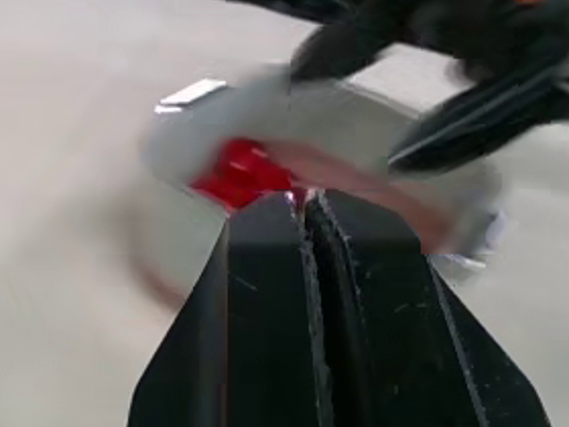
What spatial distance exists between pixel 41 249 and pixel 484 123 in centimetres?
22.7

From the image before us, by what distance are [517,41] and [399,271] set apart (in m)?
0.26

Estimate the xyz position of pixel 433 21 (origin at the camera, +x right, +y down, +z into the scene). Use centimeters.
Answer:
(6.1, -7.8, 32.7)

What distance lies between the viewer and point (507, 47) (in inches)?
12.18

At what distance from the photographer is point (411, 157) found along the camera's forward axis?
0.985 ft

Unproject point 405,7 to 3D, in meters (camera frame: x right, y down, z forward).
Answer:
(0.050, -0.086, 0.332)

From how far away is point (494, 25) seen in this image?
31.1 cm

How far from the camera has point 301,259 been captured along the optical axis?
0.08 metres

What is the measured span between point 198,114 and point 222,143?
2.4 cm

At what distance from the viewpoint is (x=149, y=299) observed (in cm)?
38.7

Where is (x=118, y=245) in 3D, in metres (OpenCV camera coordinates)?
(-0.085, 0.016, 0.414)

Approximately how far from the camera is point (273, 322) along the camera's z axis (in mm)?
68

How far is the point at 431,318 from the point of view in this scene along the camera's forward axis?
7.0 centimetres

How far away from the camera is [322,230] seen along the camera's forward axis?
3.19 inches

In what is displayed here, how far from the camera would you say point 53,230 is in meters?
0.41
